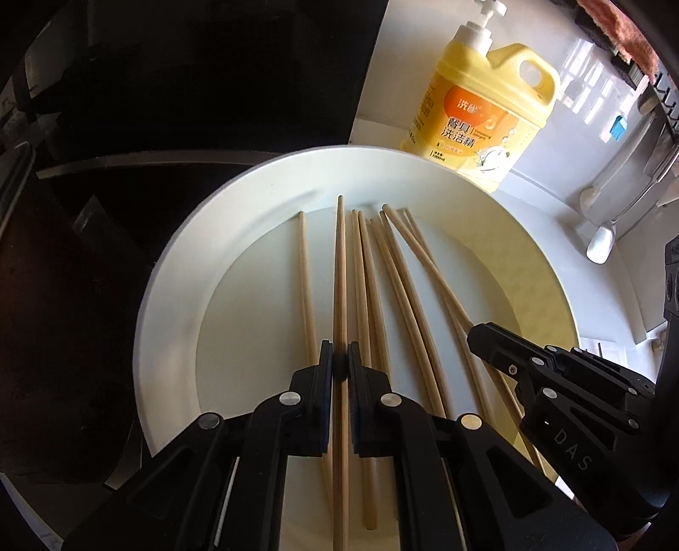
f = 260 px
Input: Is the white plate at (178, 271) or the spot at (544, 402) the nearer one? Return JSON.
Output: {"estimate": "spot at (544, 402)"}
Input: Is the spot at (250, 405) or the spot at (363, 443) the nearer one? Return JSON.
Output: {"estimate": "spot at (363, 443)"}
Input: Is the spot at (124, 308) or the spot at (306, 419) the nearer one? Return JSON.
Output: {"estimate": "spot at (306, 419)"}
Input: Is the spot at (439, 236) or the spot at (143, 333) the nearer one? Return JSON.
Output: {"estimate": "spot at (143, 333)"}
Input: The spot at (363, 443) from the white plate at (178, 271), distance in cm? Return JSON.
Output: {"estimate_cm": 12}
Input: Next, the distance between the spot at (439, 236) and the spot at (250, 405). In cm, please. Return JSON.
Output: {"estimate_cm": 20}
